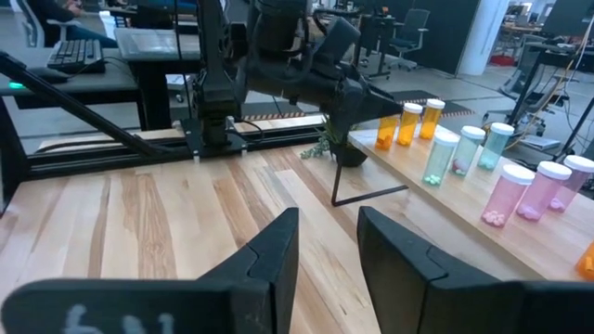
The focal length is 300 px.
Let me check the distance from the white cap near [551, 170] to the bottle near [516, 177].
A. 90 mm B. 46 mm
B
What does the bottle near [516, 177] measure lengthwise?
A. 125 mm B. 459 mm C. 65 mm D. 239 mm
C
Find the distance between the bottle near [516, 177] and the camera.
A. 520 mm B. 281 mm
B
